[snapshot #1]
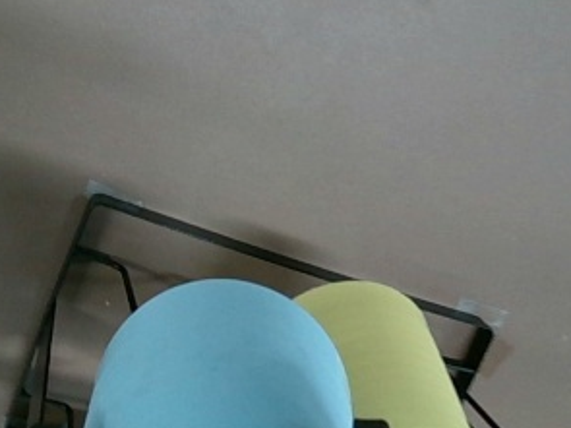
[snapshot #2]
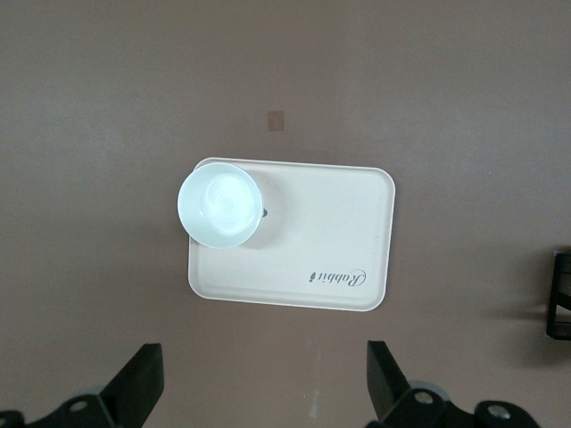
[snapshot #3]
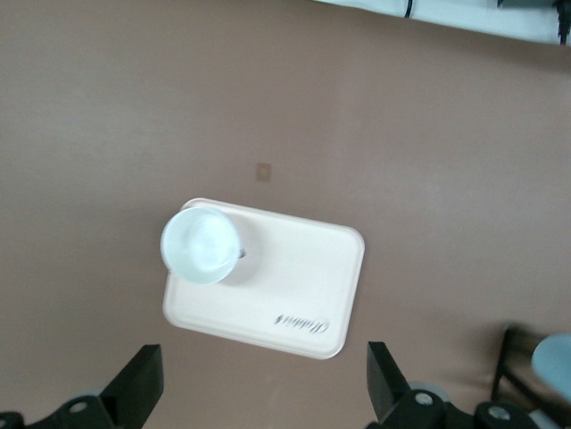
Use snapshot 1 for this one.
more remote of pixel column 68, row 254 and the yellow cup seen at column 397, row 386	pixel column 68, row 254
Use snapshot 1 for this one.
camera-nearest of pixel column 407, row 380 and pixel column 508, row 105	pixel column 407, row 380
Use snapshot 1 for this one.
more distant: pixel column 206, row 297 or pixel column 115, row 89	pixel column 115, row 89
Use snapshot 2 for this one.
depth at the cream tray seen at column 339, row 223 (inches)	21
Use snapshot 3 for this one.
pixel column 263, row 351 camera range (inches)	23
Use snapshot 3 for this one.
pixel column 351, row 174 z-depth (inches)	22
